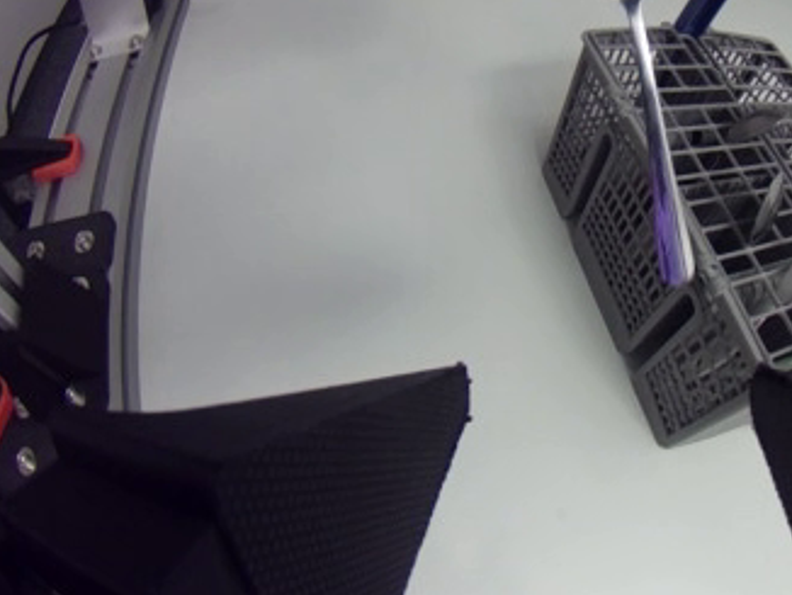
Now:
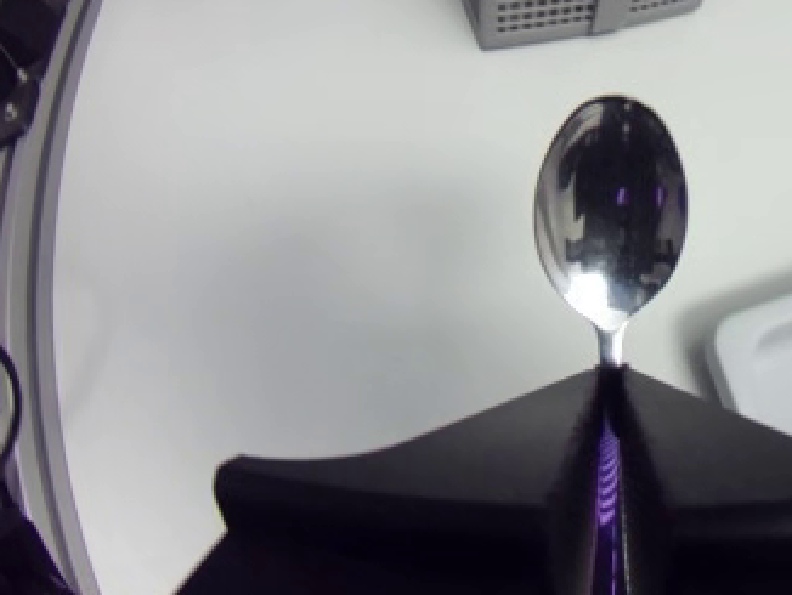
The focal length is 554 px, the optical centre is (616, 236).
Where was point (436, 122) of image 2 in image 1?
[632, 533]
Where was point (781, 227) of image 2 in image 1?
out of view
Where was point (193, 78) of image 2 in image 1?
hidden
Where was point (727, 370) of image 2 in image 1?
out of view
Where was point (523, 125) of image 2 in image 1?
[706, 529]
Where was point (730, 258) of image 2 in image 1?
out of view
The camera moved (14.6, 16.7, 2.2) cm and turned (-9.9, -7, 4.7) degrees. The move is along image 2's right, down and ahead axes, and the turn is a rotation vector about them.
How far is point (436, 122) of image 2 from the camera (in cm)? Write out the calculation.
In image 1: (632, 533)
Lens distortion: too large to triangulate
Depth by eye ≈ 26.7 cm
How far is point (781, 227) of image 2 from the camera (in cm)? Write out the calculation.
In image 1: out of view, so can't triangulate
Depth by eye ≈ 27.6 cm
